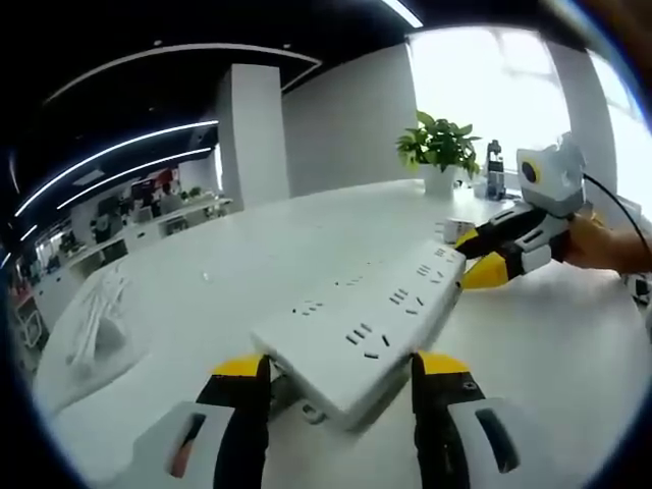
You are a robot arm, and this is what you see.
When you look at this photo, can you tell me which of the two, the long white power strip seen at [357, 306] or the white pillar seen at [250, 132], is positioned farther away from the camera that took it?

The white pillar

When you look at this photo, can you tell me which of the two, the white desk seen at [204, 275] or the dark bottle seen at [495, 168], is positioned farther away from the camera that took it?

The dark bottle

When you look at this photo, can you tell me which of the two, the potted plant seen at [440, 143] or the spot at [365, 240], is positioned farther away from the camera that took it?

The potted plant seen at [440, 143]

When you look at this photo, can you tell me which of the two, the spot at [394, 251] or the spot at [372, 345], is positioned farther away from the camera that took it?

The spot at [394, 251]

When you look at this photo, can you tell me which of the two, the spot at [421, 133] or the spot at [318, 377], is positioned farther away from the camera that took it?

The spot at [421, 133]

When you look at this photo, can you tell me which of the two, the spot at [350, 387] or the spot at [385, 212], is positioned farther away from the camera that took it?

The spot at [385, 212]

